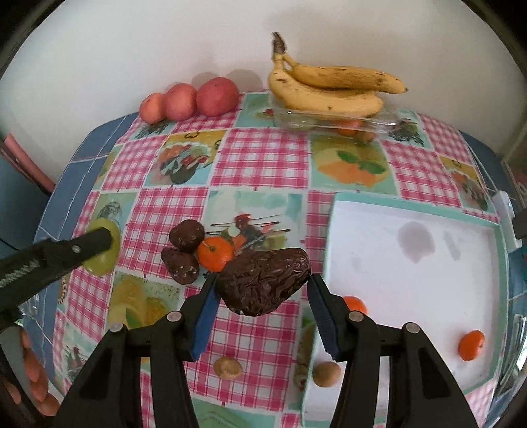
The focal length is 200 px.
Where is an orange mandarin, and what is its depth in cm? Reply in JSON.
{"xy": [216, 252], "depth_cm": 18.9}
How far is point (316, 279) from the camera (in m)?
0.107
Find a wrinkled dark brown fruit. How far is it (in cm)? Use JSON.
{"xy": [263, 285], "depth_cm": 10.3}
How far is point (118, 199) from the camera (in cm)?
27.5
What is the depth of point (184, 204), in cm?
24.8
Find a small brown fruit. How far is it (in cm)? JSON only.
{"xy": [326, 374], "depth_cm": 13.3}
